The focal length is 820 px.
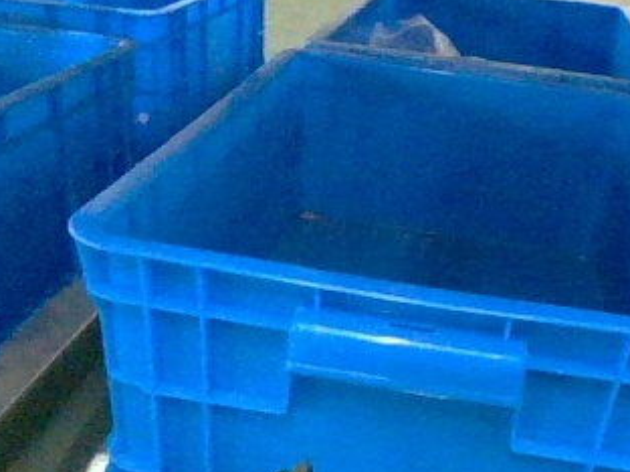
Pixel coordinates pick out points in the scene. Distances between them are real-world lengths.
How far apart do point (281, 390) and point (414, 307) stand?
8.2cm

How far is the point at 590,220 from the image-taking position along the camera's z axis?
73.0 centimetres

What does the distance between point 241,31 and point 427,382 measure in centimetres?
85.9

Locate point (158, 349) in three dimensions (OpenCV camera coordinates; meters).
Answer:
(-0.071, 0.053, 0.385)

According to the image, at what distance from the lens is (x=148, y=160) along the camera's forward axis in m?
0.468

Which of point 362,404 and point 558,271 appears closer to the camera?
point 362,404

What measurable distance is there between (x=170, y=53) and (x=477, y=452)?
0.647 m

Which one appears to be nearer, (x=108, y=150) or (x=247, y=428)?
(x=247, y=428)

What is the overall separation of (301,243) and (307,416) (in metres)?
0.377

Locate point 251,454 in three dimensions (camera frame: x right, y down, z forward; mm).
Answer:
(-31, 109, 405)

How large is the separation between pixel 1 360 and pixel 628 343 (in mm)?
400

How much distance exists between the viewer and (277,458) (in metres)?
0.403

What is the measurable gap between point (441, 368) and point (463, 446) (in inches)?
2.33

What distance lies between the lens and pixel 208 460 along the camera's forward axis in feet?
1.328

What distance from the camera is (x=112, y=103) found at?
72.3 cm

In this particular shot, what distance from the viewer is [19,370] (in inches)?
21.09

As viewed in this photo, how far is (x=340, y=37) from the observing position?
85.4 centimetres

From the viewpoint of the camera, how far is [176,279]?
0.366m

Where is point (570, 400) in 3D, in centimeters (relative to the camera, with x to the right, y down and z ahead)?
(11.3, 7.3, 34.6)

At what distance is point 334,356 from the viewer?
347 mm
